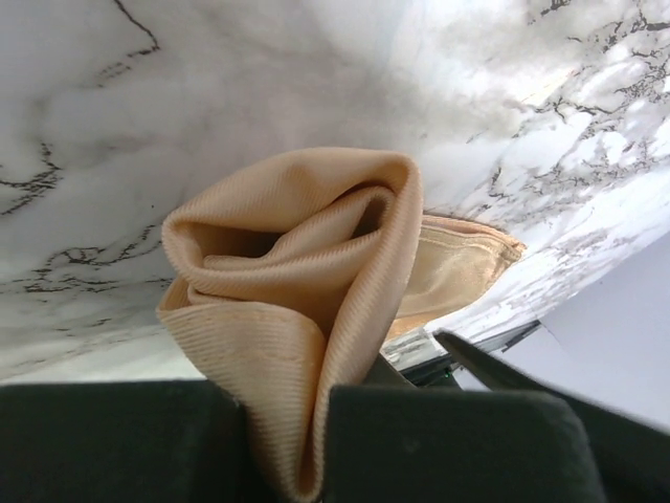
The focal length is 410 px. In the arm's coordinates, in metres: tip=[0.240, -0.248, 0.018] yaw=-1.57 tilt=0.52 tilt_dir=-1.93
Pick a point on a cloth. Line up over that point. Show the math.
Cloth: pixel (291, 256)
Going straight down, the gripper lands at: (311, 292)
Error right in the image ≈ -0.011 m
Error up in the image ≈ 0.068 m
Image right, in the arm's axes = (cos(yaw), sin(yaw)) = (cos(-1.57), sin(-1.57)) = (0.001, -1.000)
Image up, in the arm's axes = (-sin(yaw), cos(yaw)) = (1.000, 0.001)
Move = error right * image right + error up * image up = -0.011 * (0.001, -1.000) + 0.068 * (1.000, 0.001) = (0.068, 0.011) m
Goal = tip + move = (0.240, -0.248) + (0.068, 0.011) = (0.308, -0.237) m
Length of the move = sqrt(0.068^2 + 0.011^2) = 0.069 m
Lined up to begin with (within 0.02 m)? 0.069 >= 0.02, so no
